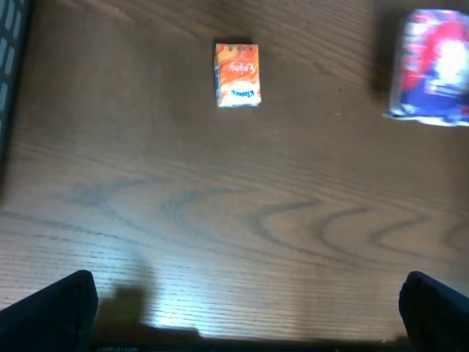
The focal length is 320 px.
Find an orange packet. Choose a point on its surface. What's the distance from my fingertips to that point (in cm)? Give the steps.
Where the fingertips would meet: pixel (243, 288), depth ≈ 9.5 cm
Orange packet: pixel (237, 78), depth ≈ 38.9 cm
Ahead = object depth − fingertip depth = 38.9 − 9.5 = 29.4 cm
Right of the fingertips ≈ -1.0 cm
Down from the fingertips ≈ -15.4 cm
Straight-line distance = √(ahead² + right² + down²) = √(29.4² + (-1.0)² + (-15.4)²) = 33.2 cm
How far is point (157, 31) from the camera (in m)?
0.397
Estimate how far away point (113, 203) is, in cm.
38.8
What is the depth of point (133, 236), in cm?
39.4
